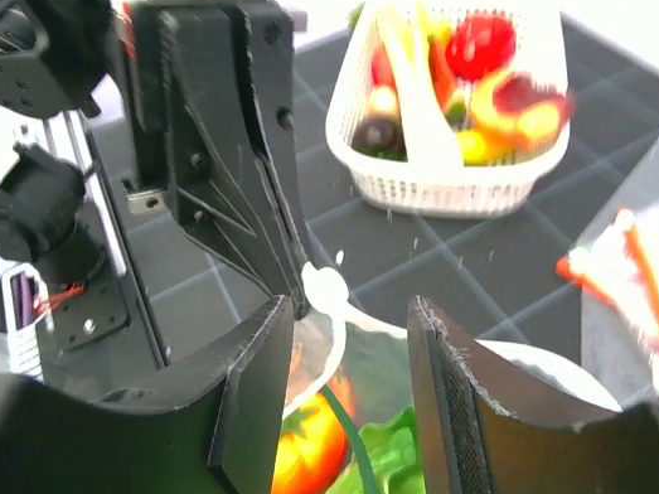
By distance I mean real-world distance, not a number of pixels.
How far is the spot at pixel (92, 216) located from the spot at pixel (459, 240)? 42.2 centimeters.
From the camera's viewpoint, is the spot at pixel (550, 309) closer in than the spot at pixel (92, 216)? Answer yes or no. Yes.
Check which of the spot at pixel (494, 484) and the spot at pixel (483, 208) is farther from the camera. The spot at pixel (483, 208).
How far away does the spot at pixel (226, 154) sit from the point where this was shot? 19.4 centimeters.
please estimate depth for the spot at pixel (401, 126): 53.5 centimeters.
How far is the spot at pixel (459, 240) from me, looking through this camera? 50.3 centimeters.
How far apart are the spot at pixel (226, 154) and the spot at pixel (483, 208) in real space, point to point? 36.4 centimeters.
